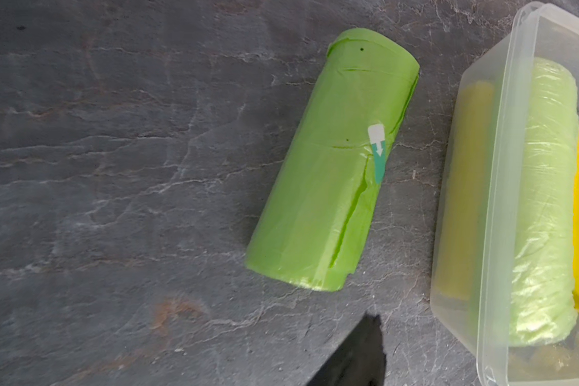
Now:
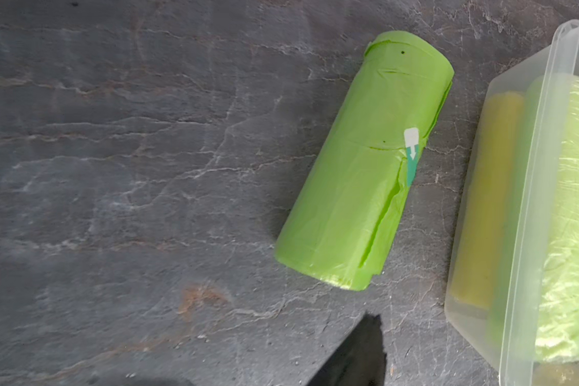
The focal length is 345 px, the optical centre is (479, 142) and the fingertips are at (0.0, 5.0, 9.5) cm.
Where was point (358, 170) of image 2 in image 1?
[322, 170]
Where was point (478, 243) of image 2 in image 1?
[457, 235]
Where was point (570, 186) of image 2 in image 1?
[545, 170]
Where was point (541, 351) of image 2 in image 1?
[524, 335]
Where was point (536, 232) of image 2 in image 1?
[504, 218]
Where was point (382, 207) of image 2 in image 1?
[350, 206]
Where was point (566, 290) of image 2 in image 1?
[546, 274]
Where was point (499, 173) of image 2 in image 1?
[473, 163]
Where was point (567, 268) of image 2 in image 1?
[545, 252]
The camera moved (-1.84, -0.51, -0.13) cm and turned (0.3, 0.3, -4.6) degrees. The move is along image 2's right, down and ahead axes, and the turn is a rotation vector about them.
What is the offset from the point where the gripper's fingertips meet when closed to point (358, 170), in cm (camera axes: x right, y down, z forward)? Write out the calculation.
Same point in image 1: (322, 170)
Lens distortion: small
Corrected for the turn = (322, 170) rotated by (-0.3, -0.3, 4.6) degrees = (318, 159)
Parallax in x = 318 − 358 = -40 px
Pixels from centre = 318 − 479 = -161 px
Depth = (focal length × move right − pixels from centre × move ahead) ÷ parallax = (345 × (-1.84) − (-161) × (-0.13)) ÷ (-40) = (-634.8 − 20.93) ÷ (-40) = -655.73 ÷ (-40) = 16.4 cm
Right of the camera = (x − centre x) × depth ÷ focal length = (358 − 479) × 16.4 ÷ 345 = -5.8 cm
Down from the camera = (y − centre y) × depth ÷ focal length = (170 − 142) × 16.4 ÷ 345 = 1.3 cm
Offset = (right, down, depth) − fingertips = (-5.8, 1.3, 16.4) − (0.0, 5.0, 9.5) = (-5.8, -3.7, 6.9) cm
Between the fingers? no
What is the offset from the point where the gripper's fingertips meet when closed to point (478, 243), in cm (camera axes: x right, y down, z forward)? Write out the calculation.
Same point in image 1: (457, 235)
Lens distortion: small
Corrected for the turn = (457, 235) rotated by (-0.3, -0.3, 4.6) degrees = (448, 235)
Parallax in x = 448 − 478 = -30 px
Pixels from centre = 448 − 479 = -31 px
Depth = (focal length × move right − pixels from centre × move ahead) ÷ parallax = (345 × (-1.84) − (-31) × (-0.13)) ÷ (-30) = (-634.8 − 4.03) ÷ (-30) = -638.83 ÷ (-30) = 21.3 cm
Right of the camera ≈ -0.1 cm
Down from the camera ≈ 5.8 cm
Offset = (right, down, depth) − fingertips = (-0.1, 5.8, 21.3) − (0.0, 5.0, 9.5) = (-0.1, 0.8, 11.8) cm
Between the fingers? no
